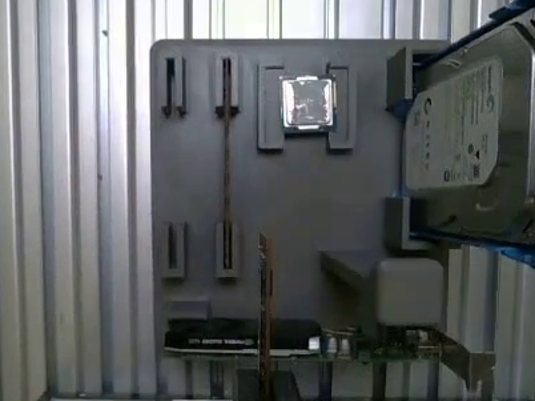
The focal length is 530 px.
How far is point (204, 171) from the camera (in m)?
0.36
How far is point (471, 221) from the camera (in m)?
0.26
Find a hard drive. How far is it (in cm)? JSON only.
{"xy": [489, 129], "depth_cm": 24.6}
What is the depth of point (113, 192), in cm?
36.5
